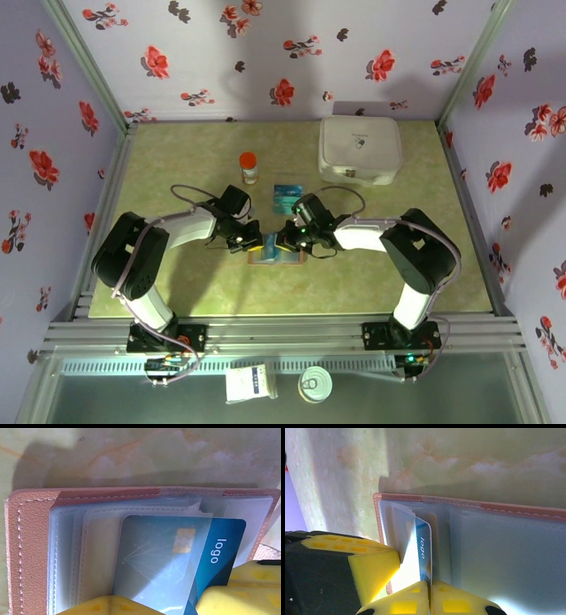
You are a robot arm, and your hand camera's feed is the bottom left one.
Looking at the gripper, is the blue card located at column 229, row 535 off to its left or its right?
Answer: right
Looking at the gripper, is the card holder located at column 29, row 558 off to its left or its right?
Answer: left
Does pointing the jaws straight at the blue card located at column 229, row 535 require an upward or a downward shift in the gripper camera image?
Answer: up
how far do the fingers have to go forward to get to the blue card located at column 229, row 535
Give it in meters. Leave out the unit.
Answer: 0.013
